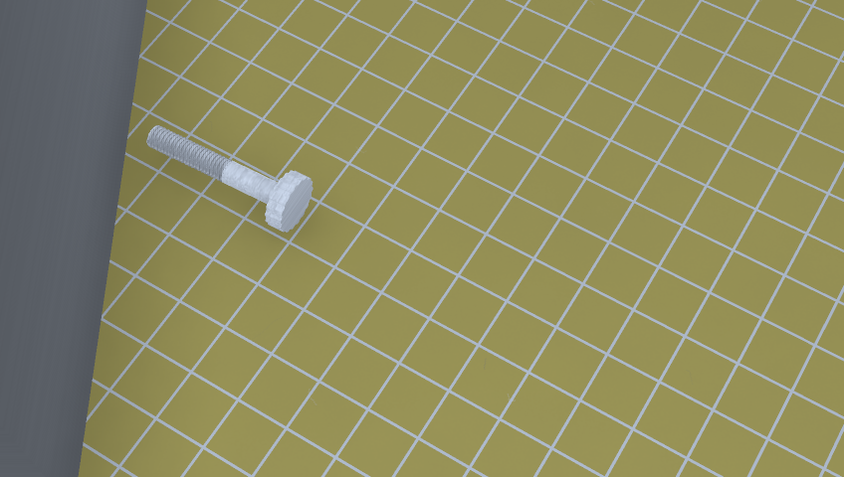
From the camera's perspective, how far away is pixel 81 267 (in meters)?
0.37

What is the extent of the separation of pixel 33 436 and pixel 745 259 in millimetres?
220

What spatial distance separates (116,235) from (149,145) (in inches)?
1.24

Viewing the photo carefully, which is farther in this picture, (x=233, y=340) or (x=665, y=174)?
(x=665, y=174)

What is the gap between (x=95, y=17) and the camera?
0.39m

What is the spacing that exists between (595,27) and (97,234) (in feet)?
0.61

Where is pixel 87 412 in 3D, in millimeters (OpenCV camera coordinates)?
(-100, 52, 375)

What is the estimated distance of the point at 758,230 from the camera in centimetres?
40.1

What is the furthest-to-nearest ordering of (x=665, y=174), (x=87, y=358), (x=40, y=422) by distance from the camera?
(x=665, y=174) → (x=87, y=358) → (x=40, y=422)

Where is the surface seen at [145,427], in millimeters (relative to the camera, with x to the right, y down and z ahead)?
(-82, 56, 372)

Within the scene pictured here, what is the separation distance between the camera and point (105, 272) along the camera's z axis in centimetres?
39.6

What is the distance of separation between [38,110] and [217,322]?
9.2 centimetres

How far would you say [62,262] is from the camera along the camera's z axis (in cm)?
35.1

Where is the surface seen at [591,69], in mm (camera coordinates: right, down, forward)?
(59, -59, 434)

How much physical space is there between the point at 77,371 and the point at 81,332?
0.46 inches

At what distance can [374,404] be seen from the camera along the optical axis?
1.229 ft

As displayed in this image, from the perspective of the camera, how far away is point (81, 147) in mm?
370

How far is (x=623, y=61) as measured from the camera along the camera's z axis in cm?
43.6

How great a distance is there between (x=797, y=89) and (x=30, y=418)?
270 millimetres

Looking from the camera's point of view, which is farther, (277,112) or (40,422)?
(277,112)

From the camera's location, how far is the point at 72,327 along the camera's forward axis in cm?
36.0

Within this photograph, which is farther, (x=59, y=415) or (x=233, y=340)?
(x=233, y=340)

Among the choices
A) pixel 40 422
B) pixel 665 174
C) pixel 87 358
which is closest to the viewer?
pixel 40 422
